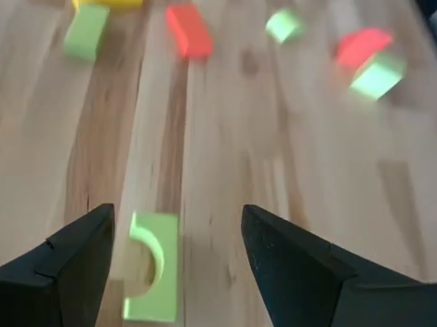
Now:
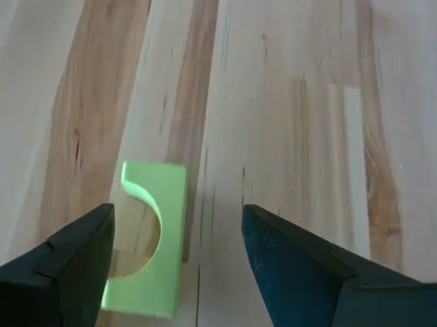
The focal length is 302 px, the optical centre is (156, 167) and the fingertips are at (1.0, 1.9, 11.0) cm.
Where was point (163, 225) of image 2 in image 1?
[164, 259]
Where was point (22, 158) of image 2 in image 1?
[44, 208]
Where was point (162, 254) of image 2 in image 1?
[165, 279]
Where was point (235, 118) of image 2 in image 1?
[203, 180]
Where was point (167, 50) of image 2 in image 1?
[152, 129]
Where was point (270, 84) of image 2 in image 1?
[225, 156]
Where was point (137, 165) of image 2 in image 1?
[142, 215]
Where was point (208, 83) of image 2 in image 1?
[183, 153]
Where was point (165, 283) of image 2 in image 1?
[168, 299]
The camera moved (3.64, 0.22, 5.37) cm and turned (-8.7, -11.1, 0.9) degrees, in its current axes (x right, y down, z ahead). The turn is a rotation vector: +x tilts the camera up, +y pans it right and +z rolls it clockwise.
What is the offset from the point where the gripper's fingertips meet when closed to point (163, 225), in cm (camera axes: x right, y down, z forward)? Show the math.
In image 1: (164, 259)
Lens distortion: small
With the camera's turn undone = (164, 259) rotated by (8.7, 11.1, -0.9) degrees = (224, 212)
Parallax in x = 224 - 163 = 61 px
Pixels from centre = 224 - 156 = 68 px
Depth = (focal length · move right - pixels from centre · move ahead) / parallax = (302 · 3.64 - 68 · 5.37) / 61 = (1099.28 - 365.16) / 61 = 734.12 / 61 = 12.0 cm
Right of the camera = (x - centre x) · depth / focal length = (163 - 156) · 12.0 / 302 = 0.3 cm
Down from the camera = (y - centre y) · depth / focal length = (225 - 167) · 12.0 / 302 = 2.3 cm
From the fingertips = (right, down, depth) - fingertips = (0.3, 2.3, 12.0) - (1.0, 1.9, 11.0) = (-0.7, 0.4, 1.0) cm
Is that point where the fingertips would close? maybe
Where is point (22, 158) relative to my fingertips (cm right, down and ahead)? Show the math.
In image 1: (44, 208)
Lens distortion: small
With the camera's turn undone = (44, 208) rotated by (8.7, 11.1, -0.9) degrees = (108, 162)
Parallax in x = 108 - 22 = 86 px
Pixels from centre = 108 - 156 = -48 px
Depth = (focal length · move right - pixels from centre · move ahead) / parallax = (302 · 3.64 - (-48) · 5.37) / 86 = (1099.28 - (-257.76)) / 86 = 1357.04 / 86 = 15.8 cm
Right of the camera = (x - centre x) · depth / focal length = (22 - 156) · 15.8 / 302 = -7.0 cm
Down from the camera = (y - centre y) · depth / focal length = (158 - 167) · 15.8 / 302 = -0.5 cm
From the fingertips = (right, down, depth) - fingertips = (-7.0, -0.5, 15.8) - (1.0, 1.9, 11.0) = (-8.0, -2.4, 4.8) cm
Is that point where the fingertips would close? no
